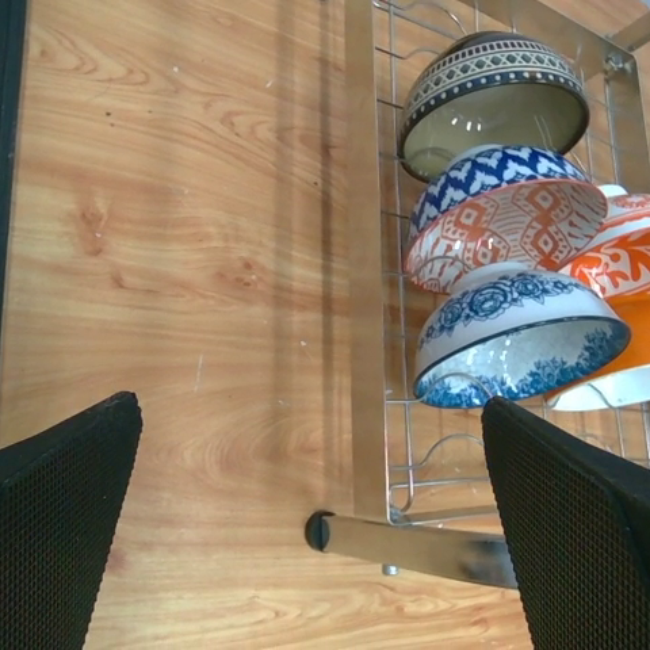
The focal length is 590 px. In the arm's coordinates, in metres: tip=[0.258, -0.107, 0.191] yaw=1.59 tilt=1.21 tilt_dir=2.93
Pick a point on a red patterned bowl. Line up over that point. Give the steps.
Red patterned bowl: at (649, 226)
Spot straight below the gripper: (131, 445)
Offset right in the image: about 0.263 m
Offset up in the image: about 0.137 m
Image right, in the arm's axes = (cos(yaw), sin(yaw)) = (cos(1.59), sin(1.59)) = (-0.019, 1.000)
Image up, in the arm's axes = (-sin(yaw), cos(yaw)) = (-1.000, -0.019)
Move = offset right * image right + offset up * image up = 0.263 * (-0.019, 1.000) + 0.137 * (-1.000, -0.019) = (-0.142, 0.260) m
Target = tip + move = (0.258, -0.107) + (-0.142, 0.260) = (0.116, 0.153) m
Distance to move = sqrt((-0.142)^2 + 0.260^2) = 0.296 m
Lined up to begin with (within 0.02 m)? 0.296 >= 0.02, so no
